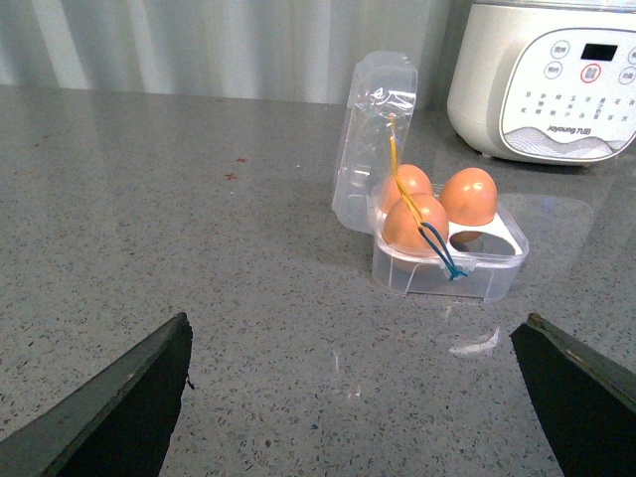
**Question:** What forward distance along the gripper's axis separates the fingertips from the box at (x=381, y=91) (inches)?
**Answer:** 6.2 inches.

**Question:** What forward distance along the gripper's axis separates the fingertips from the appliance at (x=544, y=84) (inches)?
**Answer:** 14.2 inches.

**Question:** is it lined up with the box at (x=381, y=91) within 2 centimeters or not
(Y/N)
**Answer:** N.

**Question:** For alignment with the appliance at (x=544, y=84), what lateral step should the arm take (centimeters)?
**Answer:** 22.9 centimeters to the right.

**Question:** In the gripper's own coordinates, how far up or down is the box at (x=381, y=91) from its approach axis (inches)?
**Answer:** 1.3 inches up.

